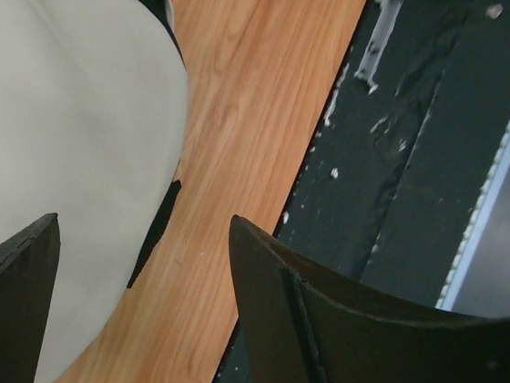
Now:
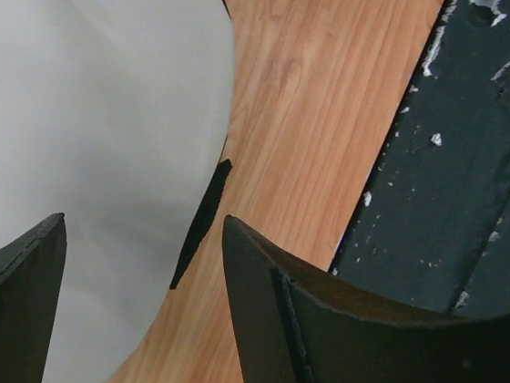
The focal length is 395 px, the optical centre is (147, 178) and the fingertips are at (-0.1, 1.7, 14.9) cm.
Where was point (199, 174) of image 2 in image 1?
[156, 189]
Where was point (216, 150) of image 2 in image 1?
[171, 169]
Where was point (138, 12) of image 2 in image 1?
[114, 56]
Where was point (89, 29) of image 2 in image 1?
[73, 66]
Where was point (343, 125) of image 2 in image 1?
[267, 158]
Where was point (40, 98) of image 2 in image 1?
[27, 118]
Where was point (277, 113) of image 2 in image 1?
[218, 146]
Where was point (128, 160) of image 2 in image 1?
[101, 173]
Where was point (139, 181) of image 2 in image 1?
[109, 190]
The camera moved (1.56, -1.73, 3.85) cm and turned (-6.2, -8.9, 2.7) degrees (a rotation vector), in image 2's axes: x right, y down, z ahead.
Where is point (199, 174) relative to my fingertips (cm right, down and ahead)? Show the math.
In image 1: (156, 189)
Lens distortion: small
With the camera's turn undone = (156, 189) rotated by (6.2, 8.9, -2.7) degrees = (218, 144)
Disparity in y = 144 − 174 = -30 px
Pixels from centre = 144 − 178 = -34 px
Depth = (focal length × move down − pixels from centre × move ahead) ÷ disparity = (395 × (-1.73) − (-34) × 3.85) ÷ (-30) = (-683.35 − (-130.9)) ÷ (-30) = -552.45 ÷ (-30) = 18.4 cm
Right of the camera = (x − centre x) × depth ÷ focal length = (199 − 147) × 18.4 ÷ 395 = 2.4 cm
Down from the camera = (y − centre y) × depth ÷ focal length = (174 − 178) × 18.4 ÷ 395 = -0.2 cm
Offset = (right, down, depth) − fingertips = (2.4, -0.2, 18.4) − (-0.1, 1.7, 14.9) = (2.5, -1.9, 3.5) cm
Would the fingertips close on that exact spot? no
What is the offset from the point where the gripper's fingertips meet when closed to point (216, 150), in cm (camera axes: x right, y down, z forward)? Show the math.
In image 1: (171, 169)
Lens distortion: small
With the camera's turn undone = (171, 169) rotated by (6.2, 8.9, -2.7) degrees = (233, 123)
Disparity in y = 123 − 150 = -27 px
Pixels from centre = 123 − 178 = -55 px
Depth = (focal length × move down − pixels from centre × move ahead) ÷ disparity = (395 × (-1.73) − (-55) × 3.85) ÷ (-27) = (-683.35 − (-211.75)) ÷ (-27) = -471.6 ÷ (-27) = 17.5 cm
Right of the camera = (x − centre x) × depth ÷ focal length = (216 − 147) × 17.5 ÷ 395 = 3.1 cm
Down from the camera = (y − centre y) × depth ÷ focal length = (150 − 178) × 17.5 ÷ 395 = -1.2 cm
Offset = (right, down, depth) − fingertips = (3.1, -1.2, 17.5) − (-0.1, 1.7, 14.9) = (3.2, -2.9, 2.6) cm
Would the fingertips close on that exact spot? no
